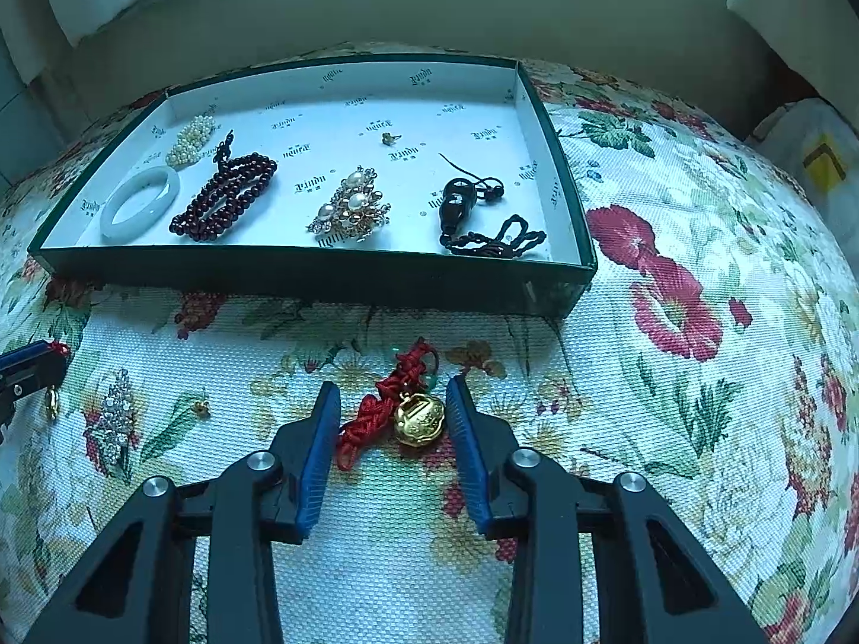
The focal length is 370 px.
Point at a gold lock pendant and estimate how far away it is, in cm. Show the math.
Pixel: (418, 419)
Edges: (419, 392), (419, 448)
Size in the image = 448 − 392 = 56 px
Actual size ≈ 1.9 cm
Distance from the camera = focal length × actual size / size in the image = 370 × 1.9 / 56 = 12.6 cm
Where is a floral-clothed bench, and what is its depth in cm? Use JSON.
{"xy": [657, 438], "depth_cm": 10.9}
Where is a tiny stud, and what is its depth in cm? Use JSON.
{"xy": [390, 137], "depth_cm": 21.5}
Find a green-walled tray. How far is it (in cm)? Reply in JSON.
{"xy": [301, 274], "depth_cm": 13.7}
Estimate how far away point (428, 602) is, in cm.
8.7
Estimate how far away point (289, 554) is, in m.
0.098
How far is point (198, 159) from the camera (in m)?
0.230
